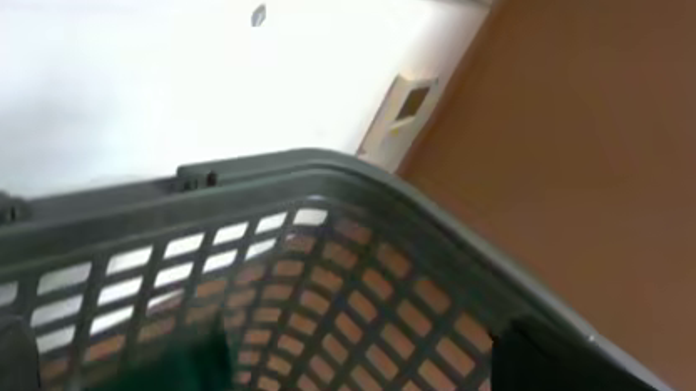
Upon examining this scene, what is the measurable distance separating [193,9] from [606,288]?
0.80m

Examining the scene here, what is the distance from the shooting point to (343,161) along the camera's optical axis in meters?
0.39

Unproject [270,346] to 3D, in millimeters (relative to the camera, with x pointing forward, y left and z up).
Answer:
(445, 64, -122)

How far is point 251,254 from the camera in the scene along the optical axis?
1.221 ft

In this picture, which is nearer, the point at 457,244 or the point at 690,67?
the point at 457,244

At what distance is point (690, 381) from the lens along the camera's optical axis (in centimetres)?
88.9

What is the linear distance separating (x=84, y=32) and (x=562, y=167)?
2.558ft

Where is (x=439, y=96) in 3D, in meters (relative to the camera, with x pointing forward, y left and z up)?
(0.950, -0.153, 0.172)

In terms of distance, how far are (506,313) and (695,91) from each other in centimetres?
61.7

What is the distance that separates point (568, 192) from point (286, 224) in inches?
25.72

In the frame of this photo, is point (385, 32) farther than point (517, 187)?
No

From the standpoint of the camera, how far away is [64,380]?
0.969ft

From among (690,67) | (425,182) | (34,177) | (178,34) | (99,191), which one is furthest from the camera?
(425,182)

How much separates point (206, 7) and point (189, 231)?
0.17 metres

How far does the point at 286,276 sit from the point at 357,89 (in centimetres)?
31.9

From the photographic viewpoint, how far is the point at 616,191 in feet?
2.86

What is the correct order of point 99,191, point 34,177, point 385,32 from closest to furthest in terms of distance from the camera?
point 99,191 → point 34,177 → point 385,32

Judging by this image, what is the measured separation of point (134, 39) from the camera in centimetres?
33.0

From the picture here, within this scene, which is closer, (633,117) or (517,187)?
(633,117)

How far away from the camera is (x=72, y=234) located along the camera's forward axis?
23.9cm

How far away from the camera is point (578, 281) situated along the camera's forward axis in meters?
0.93

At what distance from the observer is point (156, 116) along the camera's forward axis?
15.40 inches

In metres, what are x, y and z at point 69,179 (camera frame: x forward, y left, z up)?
(0.356, 0.193, 0.010)
